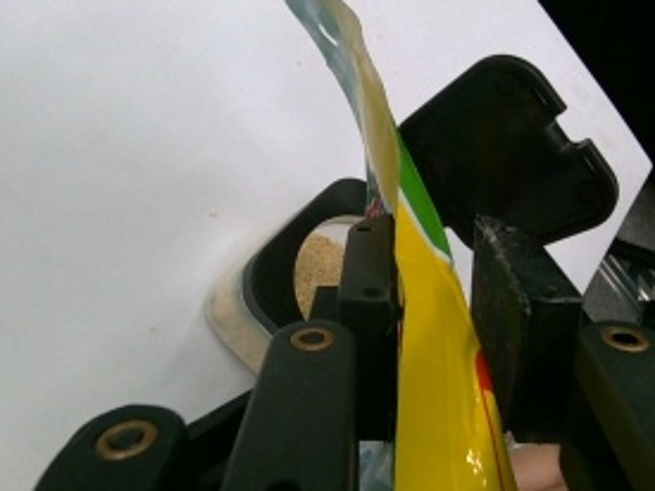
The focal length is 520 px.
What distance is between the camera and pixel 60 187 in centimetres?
24.9

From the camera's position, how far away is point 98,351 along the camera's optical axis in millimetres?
240

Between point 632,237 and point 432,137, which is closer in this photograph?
point 432,137

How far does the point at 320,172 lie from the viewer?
0.309 meters

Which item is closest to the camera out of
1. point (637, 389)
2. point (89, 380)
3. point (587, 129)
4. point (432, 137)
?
point (637, 389)

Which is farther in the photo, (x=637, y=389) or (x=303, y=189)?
(x=303, y=189)

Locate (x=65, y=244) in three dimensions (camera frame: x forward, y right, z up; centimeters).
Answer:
(24.4, -11.6, 0.0)

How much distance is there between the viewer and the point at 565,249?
0.383 m

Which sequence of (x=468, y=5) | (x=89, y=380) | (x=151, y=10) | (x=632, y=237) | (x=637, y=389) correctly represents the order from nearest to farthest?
(x=637, y=389) < (x=89, y=380) < (x=151, y=10) < (x=468, y=5) < (x=632, y=237)

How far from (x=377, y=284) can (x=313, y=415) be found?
0.100ft

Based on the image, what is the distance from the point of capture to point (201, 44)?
0.964 ft

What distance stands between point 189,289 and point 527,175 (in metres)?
0.168

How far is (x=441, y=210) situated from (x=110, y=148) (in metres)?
0.162

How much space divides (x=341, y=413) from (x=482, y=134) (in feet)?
0.496

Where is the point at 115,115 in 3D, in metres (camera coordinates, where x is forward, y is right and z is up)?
(0.266, -0.103, 0.064)

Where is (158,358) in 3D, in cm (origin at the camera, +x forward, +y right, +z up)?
(24.9, -7.8, -5.3)

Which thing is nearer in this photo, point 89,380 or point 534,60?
point 89,380

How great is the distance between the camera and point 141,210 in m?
0.261

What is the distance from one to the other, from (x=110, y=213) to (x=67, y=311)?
0.048 meters

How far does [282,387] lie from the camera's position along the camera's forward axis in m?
0.065

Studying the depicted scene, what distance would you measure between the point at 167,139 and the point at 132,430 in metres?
0.231

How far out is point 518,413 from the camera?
0.259 ft

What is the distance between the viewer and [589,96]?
1.441 ft
